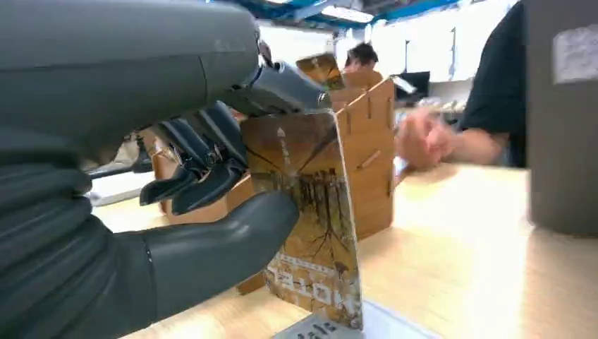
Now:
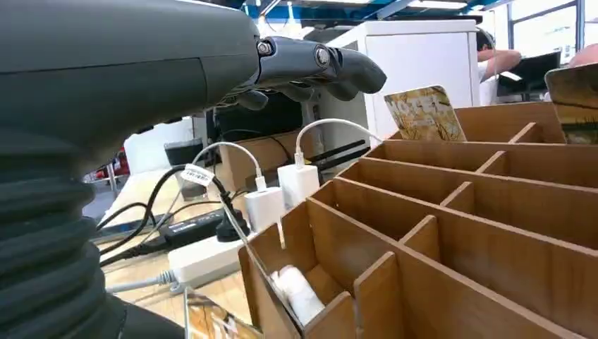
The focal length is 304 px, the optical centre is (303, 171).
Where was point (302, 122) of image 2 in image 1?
hidden
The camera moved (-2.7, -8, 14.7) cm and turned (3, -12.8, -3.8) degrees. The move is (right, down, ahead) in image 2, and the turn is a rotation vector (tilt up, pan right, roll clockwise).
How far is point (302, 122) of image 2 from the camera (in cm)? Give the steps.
Same point in image 1: hidden, so can't triangulate
Depth ≈ 78.9 cm
